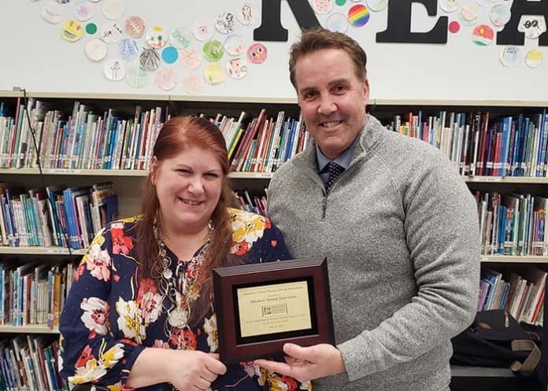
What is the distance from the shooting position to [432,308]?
1.06 m

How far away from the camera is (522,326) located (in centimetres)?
224

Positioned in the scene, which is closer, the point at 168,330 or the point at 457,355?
the point at 168,330

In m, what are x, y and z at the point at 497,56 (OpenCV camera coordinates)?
(1.48, -0.92, 2.69)

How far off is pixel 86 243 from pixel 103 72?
111 cm

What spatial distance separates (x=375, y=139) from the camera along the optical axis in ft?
4.19

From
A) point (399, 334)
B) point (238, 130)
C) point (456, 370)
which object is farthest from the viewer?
point (238, 130)

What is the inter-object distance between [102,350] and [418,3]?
2.67 metres

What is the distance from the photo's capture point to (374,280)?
1203mm

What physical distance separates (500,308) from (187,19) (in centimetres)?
269

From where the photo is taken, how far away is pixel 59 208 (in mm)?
2387

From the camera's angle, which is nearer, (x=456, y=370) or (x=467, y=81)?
(x=456, y=370)

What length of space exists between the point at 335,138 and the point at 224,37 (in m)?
1.69

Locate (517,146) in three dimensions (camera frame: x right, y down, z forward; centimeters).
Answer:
(142, -28, 237)

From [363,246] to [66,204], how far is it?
1.89 metres

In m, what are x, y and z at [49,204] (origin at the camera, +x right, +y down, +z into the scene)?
(-1.33, 0.06, 2.40)

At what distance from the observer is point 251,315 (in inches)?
41.7

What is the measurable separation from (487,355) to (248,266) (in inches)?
62.6

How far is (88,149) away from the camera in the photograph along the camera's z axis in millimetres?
2391

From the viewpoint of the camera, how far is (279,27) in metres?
2.64

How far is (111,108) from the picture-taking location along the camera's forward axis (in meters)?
2.58

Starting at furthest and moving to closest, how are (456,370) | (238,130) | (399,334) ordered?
(238,130) → (456,370) → (399,334)

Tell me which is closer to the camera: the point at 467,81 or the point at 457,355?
the point at 457,355
